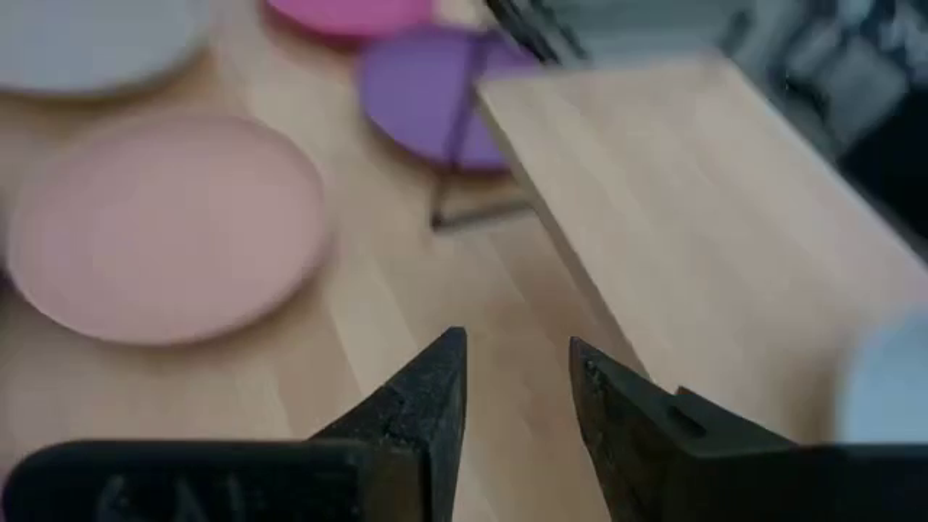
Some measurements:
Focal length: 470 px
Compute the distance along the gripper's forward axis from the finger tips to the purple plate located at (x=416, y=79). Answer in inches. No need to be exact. About 16 inches.
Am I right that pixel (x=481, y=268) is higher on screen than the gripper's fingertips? Yes.
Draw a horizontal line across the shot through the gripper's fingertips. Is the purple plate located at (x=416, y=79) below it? No.
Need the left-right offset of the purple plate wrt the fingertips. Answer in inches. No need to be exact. Left by 2 inches.
